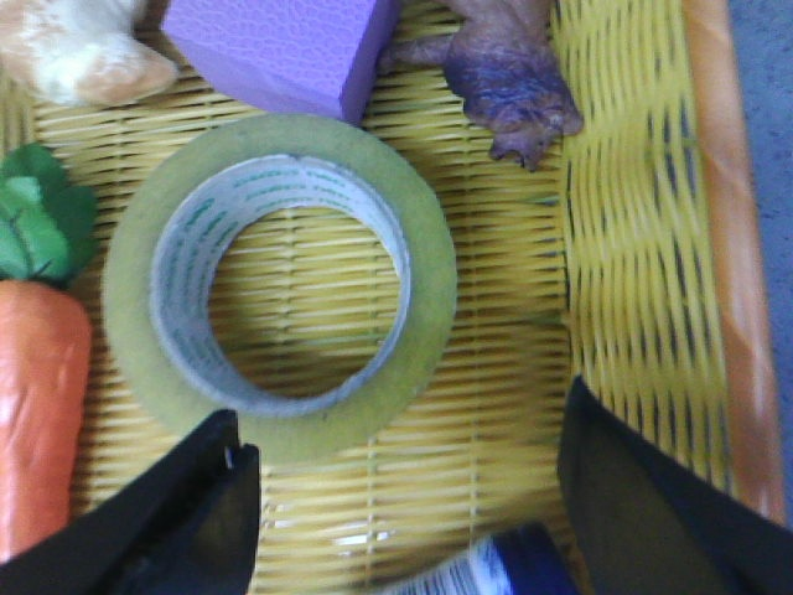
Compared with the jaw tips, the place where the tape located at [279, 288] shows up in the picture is higher.
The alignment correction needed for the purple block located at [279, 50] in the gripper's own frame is 2 inches left and 3 inches up.
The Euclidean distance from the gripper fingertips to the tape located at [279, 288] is 6 inches.
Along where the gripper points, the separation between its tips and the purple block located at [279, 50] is 4 inches.
